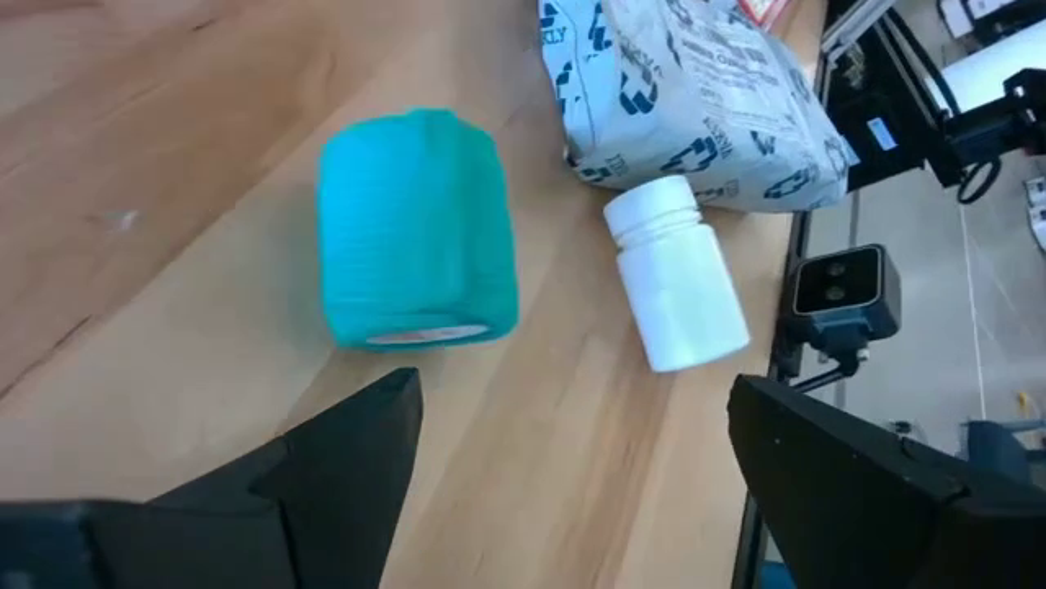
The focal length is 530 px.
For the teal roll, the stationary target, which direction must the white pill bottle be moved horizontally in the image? left
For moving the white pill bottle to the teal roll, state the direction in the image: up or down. up
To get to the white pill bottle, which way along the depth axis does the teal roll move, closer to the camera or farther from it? farther
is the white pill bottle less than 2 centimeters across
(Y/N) N
